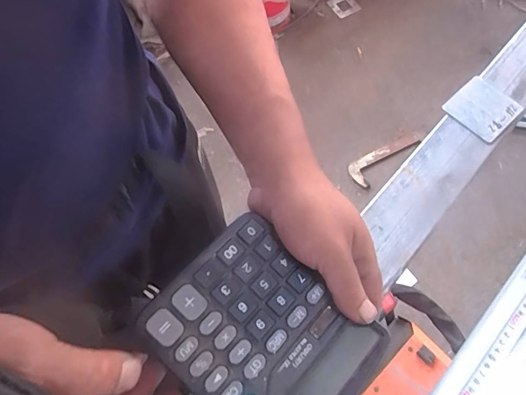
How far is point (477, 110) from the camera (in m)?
0.570
